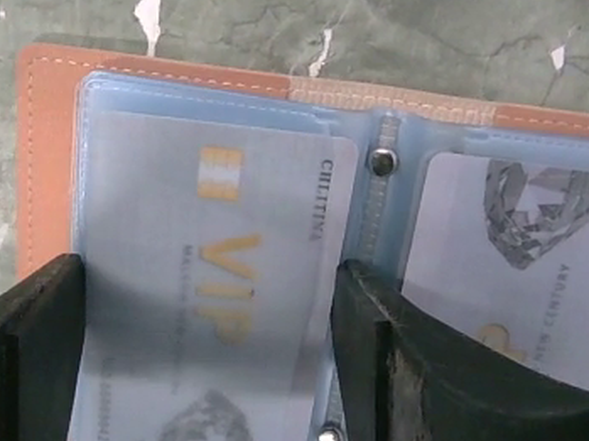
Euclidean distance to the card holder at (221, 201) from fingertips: 1.8 cm
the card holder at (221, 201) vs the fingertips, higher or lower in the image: higher
